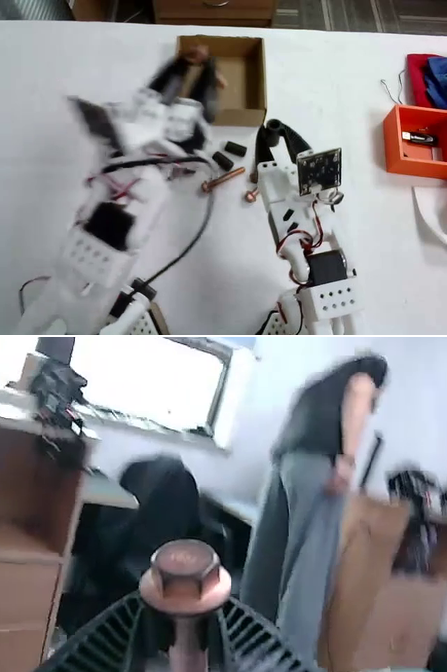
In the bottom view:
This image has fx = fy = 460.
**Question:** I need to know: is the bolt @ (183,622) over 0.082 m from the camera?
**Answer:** yes

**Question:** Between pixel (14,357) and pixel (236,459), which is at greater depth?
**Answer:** pixel (236,459)

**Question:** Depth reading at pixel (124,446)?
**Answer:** approximately 1.85 m

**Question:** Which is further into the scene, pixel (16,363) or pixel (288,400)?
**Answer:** pixel (288,400)

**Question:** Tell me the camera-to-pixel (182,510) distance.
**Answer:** approximately 1.92 m

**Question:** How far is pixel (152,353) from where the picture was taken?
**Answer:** approximately 1.87 m

